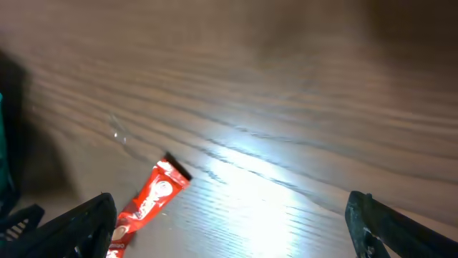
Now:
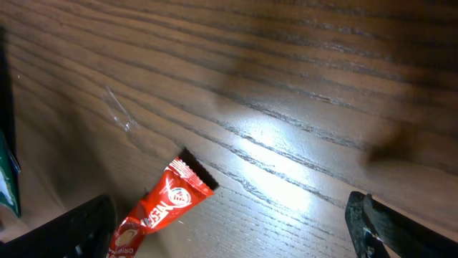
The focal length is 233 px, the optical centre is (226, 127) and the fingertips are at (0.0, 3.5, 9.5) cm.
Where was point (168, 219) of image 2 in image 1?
[155, 209]
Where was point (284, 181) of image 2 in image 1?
[245, 171]
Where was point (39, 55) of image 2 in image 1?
[58, 92]
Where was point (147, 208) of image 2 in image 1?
[137, 203]
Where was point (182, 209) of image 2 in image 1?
[166, 198]
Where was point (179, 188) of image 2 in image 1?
[164, 182]
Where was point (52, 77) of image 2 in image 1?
[66, 107]
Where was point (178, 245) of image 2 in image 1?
[160, 235]
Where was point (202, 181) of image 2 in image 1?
[181, 174]
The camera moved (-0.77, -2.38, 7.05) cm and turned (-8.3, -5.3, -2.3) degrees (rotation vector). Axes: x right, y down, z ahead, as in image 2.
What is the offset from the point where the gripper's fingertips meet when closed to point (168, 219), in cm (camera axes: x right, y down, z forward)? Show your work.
Same point in image 1: (155, 209)
Lens distortion: small
Without the rotation = (155, 209) rotated by (8.3, 5.3, 2.3) degrees = (178, 169)
Shift in y = 169 - 219 = -50 px
Pixels from centre = 169 - 127 = 42 px
Depth = (focal length * move down - pixels from centre * move ahead) / shift = (233 * (-2.38) - 42 * 7.05) / (-50) = (-554.54 - 296.1) / (-50) = -850.64 / (-50) = 17.0 cm
Right of the camera = (x - centre x) * depth / focal length = (168 - 226) * 17.0 / 233 = -4.2 cm
Down from the camera = (y - centre y) * depth / focal length = (219 - 127) * 17.0 / 233 = 6.7 cm
Offset = (right, down, depth) - fingertips = (-4.2, 6.7, 17.0) - (0.0, 3.5, 9.5) = (-4.2, 3.2, 7.5) cm
Between the fingers? no
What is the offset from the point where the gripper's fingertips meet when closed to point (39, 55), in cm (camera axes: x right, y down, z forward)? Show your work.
Same point in image 1: (58, 92)
Lens distortion: small
Without the rotation = (58, 92) rotated by (8.3, 5.3, 2.3) degrees = (86, 53)
Shift in x = 86 - 39 = 47 px
Pixels from centre = 86 - 226 = -140 px
Depth = (focal length * move right - pixels from centre * move ahead) / shift = (233 * (-0.77) - (-140) * 7.05) / 47 = (-179.41 - (-987)) / 47 = 807.59 / 47 = 17.2 cm
Right of the camera: about -14.1 cm
Down from the camera: about -5.4 cm
Offset = (right, down, depth) - fingertips = (-14.1, -5.4, 17.2) - (0.0, 3.5, 9.5) = (-14.1, -8.9, 7.7) cm
Between the fingers? no
